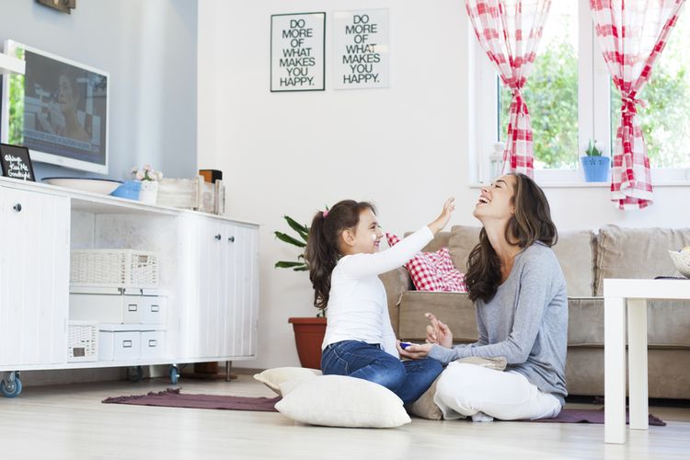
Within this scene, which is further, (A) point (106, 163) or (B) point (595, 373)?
(A) point (106, 163)

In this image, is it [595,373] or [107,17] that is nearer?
[595,373]

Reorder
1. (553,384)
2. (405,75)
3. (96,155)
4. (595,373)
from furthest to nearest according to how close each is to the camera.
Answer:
(405,75), (96,155), (595,373), (553,384)

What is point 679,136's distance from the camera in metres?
5.14

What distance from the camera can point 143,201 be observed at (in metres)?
4.43

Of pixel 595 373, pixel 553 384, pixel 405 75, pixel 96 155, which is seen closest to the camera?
pixel 553 384

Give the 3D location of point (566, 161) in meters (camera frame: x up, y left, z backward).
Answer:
(0.39, -1.24, -5.28)

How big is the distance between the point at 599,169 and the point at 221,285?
6.96ft

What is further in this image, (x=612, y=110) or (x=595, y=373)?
(x=612, y=110)

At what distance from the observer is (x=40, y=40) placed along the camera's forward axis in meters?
4.34

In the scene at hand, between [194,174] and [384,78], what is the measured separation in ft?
4.15

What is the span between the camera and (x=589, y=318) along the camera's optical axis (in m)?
3.87

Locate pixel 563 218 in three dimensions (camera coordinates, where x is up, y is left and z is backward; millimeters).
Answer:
(63, -1193, -5129)

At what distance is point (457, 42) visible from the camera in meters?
5.38

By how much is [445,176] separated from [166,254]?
5.63 ft

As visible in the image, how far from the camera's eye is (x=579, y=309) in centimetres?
388

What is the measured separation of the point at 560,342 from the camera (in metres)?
3.13

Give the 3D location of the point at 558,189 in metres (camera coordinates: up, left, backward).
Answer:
(0.22, -1.17, -5.15)

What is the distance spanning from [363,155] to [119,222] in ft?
5.16

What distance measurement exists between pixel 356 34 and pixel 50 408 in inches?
120

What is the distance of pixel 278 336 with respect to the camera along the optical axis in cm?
555

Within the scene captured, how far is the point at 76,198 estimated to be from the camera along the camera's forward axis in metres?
3.86

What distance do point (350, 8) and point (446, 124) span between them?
2.98ft
